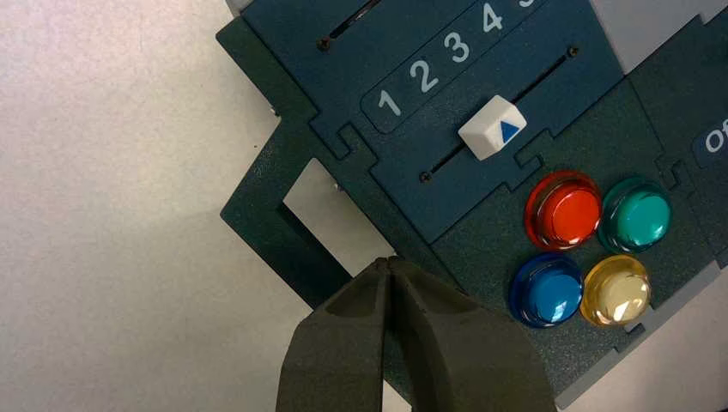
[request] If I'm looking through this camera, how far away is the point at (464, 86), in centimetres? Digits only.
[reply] 12.8
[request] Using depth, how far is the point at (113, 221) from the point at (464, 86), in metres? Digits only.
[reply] 0.189
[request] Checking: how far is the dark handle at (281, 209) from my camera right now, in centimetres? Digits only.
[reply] 12.9
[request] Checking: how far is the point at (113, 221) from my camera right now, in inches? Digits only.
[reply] 7.8
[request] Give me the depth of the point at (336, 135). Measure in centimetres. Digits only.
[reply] 12.4
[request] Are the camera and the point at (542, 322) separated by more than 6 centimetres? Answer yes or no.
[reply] yes
